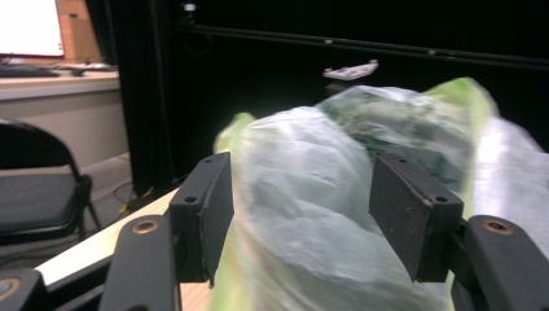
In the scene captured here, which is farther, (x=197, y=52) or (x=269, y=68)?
(x=197, y=52)

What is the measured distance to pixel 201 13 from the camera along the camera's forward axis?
145.2 cm

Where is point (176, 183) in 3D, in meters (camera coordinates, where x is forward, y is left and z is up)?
(1.777, 0.617, -0.182)

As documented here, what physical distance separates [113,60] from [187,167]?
3.232ft

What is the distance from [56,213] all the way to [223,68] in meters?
0.993

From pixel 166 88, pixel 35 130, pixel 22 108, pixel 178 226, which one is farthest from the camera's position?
pixel 166 88

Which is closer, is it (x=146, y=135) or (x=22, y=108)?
(x=22, y=108)

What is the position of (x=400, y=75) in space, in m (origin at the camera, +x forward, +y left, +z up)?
(1.159, -0.527, 0.328)

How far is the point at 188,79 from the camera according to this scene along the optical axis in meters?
1.617

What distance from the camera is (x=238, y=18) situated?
1.383 metres

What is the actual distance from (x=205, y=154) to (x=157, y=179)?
322 mm

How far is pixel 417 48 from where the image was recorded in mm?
1101

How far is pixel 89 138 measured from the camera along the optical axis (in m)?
1.564

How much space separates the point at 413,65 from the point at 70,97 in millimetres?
1625

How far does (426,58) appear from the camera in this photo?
110.1cm

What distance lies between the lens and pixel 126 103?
138.7 centimetres

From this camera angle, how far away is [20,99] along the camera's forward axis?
4.001 ft

